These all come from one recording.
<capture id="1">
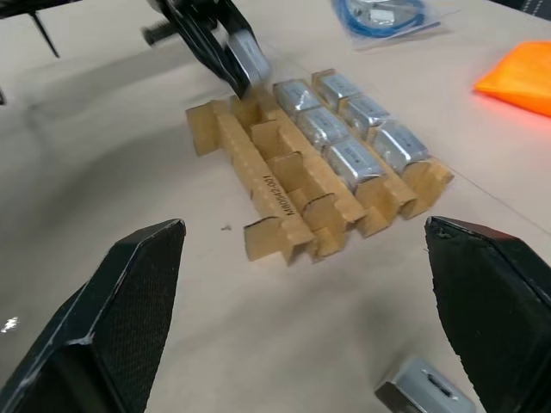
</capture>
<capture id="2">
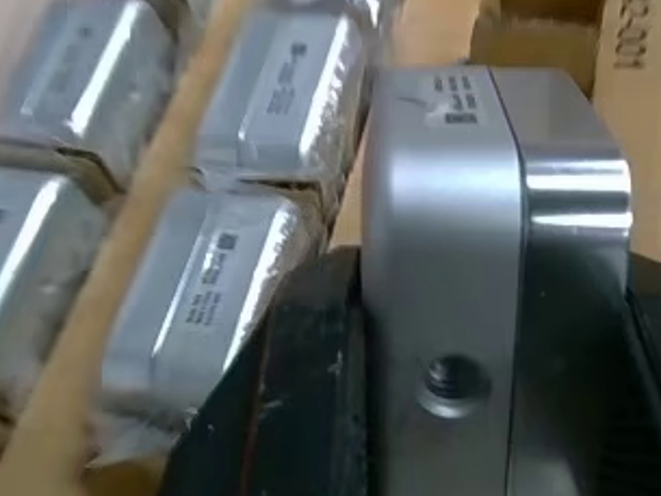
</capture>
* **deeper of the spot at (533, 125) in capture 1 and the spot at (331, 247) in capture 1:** spot at (533, 125) in capture 1
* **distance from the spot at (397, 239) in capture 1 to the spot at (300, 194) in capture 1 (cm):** 8.7
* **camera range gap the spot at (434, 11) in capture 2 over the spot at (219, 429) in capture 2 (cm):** 11.3
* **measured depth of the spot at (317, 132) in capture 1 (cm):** 28.9
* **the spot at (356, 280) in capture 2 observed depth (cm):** 8.7
